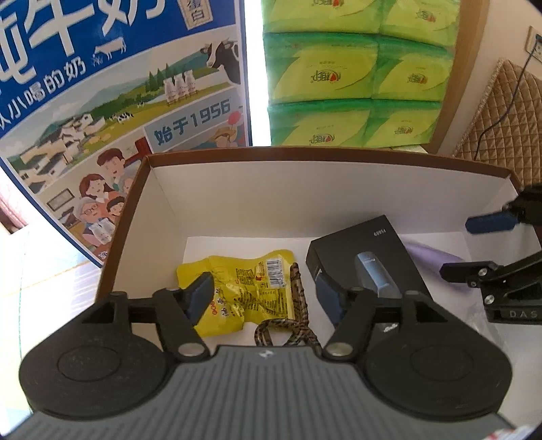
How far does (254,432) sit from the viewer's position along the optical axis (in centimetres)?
3.5

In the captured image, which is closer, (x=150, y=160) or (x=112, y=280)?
(x=112, y=280)

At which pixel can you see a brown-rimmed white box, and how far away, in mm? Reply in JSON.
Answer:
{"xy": [305, 156], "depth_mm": 172}

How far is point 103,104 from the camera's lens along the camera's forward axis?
0.141 meters

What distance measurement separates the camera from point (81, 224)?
0.622ft

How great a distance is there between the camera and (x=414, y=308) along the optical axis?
7.6cm

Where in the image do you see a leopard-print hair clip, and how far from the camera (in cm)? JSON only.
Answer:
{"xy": [301, 310], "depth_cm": 20.7}

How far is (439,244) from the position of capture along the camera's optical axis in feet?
0.803

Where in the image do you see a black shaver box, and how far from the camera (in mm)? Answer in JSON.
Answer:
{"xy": [369, 261], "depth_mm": 193}

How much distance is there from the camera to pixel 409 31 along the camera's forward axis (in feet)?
0.643

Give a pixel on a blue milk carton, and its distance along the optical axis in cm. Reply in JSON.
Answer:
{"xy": [119, 85], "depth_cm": 13.9}

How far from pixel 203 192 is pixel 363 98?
219mm

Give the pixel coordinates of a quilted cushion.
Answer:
(508, 125)

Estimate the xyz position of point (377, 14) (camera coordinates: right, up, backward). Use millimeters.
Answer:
(118, 213, -182)

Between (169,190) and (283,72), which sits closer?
(169,190)

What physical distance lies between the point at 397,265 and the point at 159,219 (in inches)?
7.94

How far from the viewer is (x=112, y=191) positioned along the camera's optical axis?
0.639 feet

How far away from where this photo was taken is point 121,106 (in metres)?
0.152

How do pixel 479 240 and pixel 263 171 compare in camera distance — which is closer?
pixel 263 171

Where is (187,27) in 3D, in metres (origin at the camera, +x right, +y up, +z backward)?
(-0.057, 0.138, -0.140)

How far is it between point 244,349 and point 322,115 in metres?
0.277

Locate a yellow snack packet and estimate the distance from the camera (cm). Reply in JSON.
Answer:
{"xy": [244, 291], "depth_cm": 20.9}

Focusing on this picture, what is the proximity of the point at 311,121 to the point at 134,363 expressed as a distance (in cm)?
29.0
